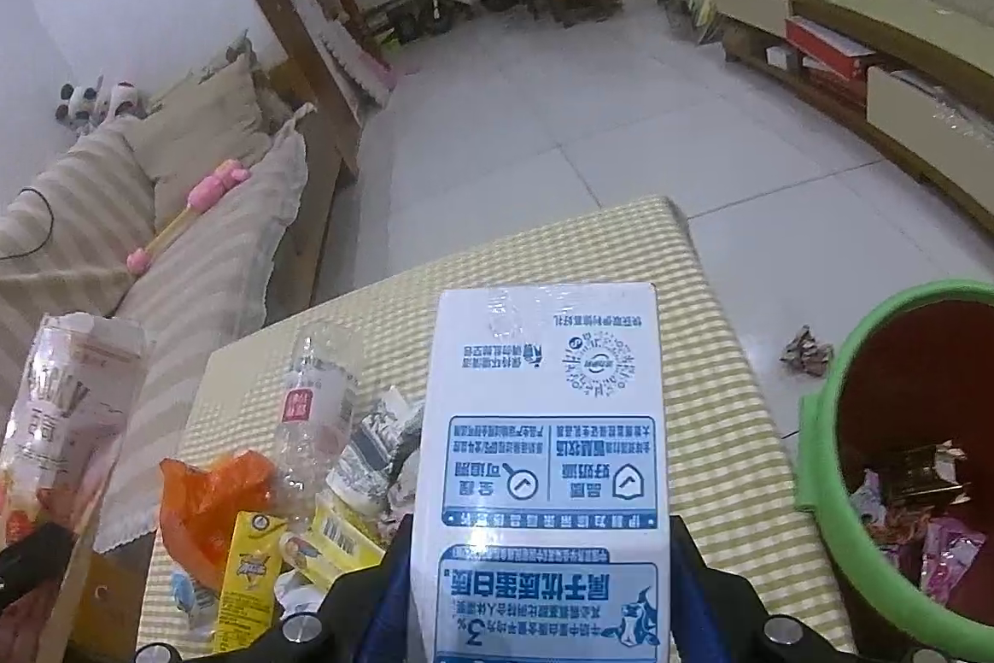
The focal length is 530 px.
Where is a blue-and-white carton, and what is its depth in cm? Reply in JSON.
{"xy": [537, 639], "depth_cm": 9.0}
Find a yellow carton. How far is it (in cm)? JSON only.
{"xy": [252, 562], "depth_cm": 27.7}
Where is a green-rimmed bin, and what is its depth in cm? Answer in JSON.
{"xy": [959, 361], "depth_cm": 30.0}
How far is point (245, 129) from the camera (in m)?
1.269
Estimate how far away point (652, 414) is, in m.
0.105
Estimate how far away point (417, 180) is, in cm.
166.9
